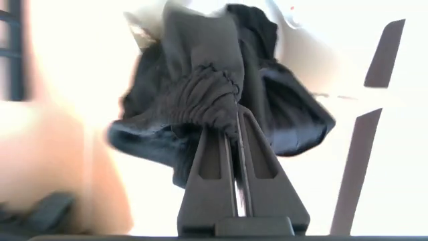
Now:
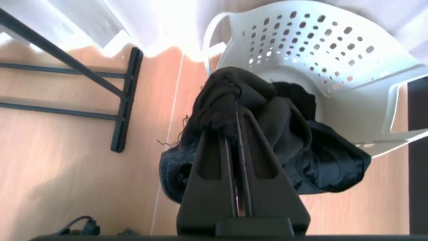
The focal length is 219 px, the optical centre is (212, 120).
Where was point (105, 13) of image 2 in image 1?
out of view
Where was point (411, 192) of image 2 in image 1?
[356, 132]
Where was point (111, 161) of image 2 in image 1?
[15, 113]
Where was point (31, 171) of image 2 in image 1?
out of view
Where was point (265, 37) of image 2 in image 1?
out of view
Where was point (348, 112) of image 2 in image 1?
[313, 51]
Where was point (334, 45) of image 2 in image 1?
out of view
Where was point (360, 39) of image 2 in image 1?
out of view
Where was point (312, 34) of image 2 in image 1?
out of view
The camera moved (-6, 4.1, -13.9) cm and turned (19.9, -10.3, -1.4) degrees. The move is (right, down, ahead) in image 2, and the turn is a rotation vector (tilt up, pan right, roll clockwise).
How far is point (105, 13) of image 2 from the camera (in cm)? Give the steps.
Same point in image 1: out of view, so can't triangulate
Estimated depth ≈ 73.4 cm
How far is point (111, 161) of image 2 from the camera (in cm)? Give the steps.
Same point in image 1: (15, 113)
Lens distortion: small
Without the rotation = (15, 113) rotated by (-19.9, 10.3, 1.4) degrees = (70, 183)
Disparity in x = 70 − 111 = -41 px
Pixels from centre = 70 − 212 = -142 px
Depth = (focal length × move right − pixels from centre × move ahead) / disparity = (219 × (-6) − (-142) × (-13.9)) / (-41) = (-1314 − 1973.8) / (-41) = -3287.8 / (-41) = 80.2 cm
